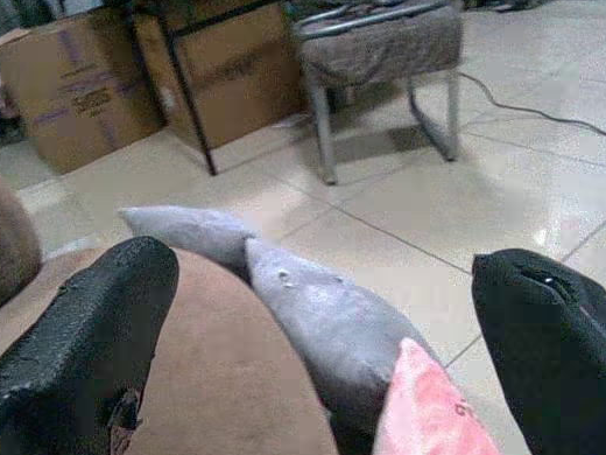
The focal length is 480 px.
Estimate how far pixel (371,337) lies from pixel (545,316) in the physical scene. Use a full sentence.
The Euclidean distance from pixel (545,316) to pixel (371,337) measures 44 centimeters.
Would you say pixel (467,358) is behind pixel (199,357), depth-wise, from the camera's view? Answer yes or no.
yes
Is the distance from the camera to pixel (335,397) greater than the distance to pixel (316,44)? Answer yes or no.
no
